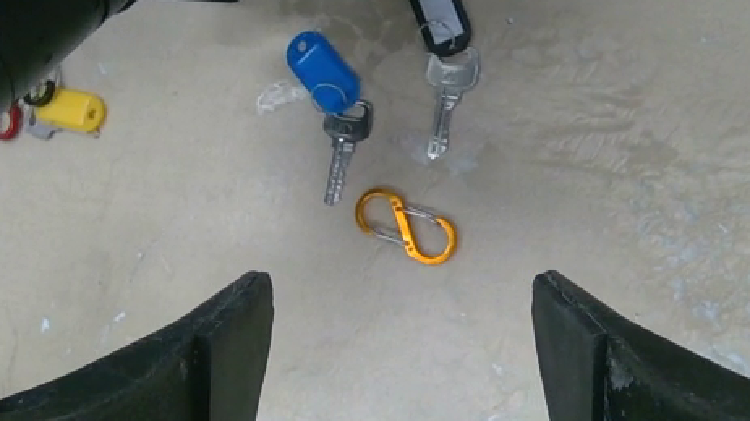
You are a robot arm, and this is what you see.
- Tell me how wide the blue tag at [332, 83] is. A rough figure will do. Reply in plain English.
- From the image, the width of the blue tag at [332, 83] is estimated at 2 cm.
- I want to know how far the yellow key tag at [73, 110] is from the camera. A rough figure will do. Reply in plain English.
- From the lens, the yellow key tag at [73, 110] is about 36 cm away.
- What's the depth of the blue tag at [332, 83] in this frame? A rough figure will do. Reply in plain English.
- Along the camera's viewing axis, the blue tag at [332, 83] is 31 cm out.
